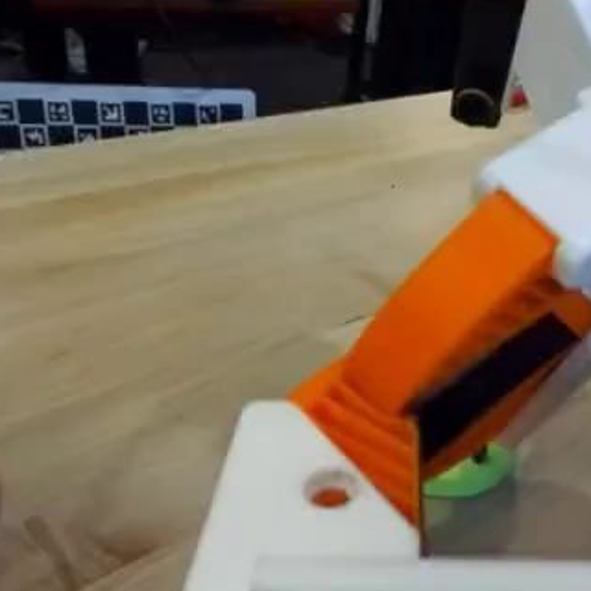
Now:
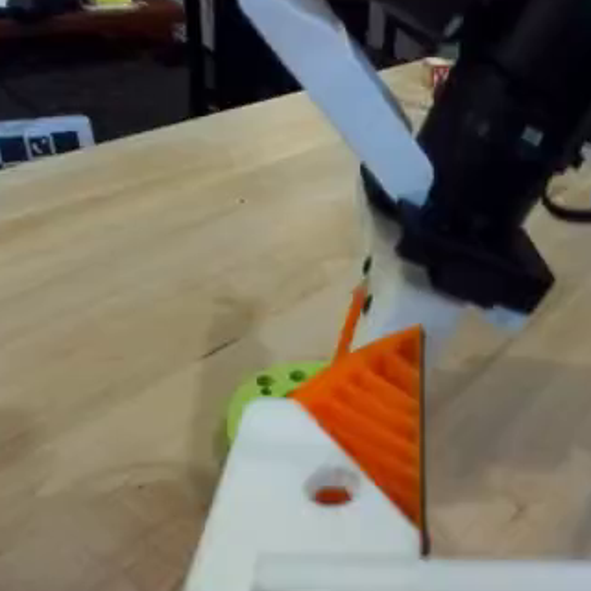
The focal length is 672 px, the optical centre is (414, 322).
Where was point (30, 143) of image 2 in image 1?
[200, 110]
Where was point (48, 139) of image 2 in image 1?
[217, 109]
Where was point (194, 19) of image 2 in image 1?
[363, 12]
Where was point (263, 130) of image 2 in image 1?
[419, 122]
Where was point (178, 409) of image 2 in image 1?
[311, 368]
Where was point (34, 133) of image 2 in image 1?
[205, 102]
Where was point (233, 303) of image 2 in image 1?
[372, 280]
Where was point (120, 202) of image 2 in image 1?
[282, 171]
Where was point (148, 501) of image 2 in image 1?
hidden
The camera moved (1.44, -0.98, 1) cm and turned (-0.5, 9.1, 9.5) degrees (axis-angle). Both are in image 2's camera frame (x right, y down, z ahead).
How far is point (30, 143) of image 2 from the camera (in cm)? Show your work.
Same point in image 1: (200, 110)
Lens distortion: small
Without the rotation = (200, 110) rotated by (0.5, -9.1, -9.5) degrees = (39, 138)
Disparity in x = 39 - 30 = 9 px, too small to triangulate
Depth by eye ≈ 142.4 cm
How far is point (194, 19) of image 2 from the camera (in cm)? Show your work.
Same point in image 1: (363, 12)
Lens distortion: small
Without the rotation = (363, 12) rotated by (0.5, -9.1, -9.5) degrees = (200, 17)
Disparity in x = 200 - 194 = 6 px, too small to triangulate
Depth by eye ≈ 272.4 cm
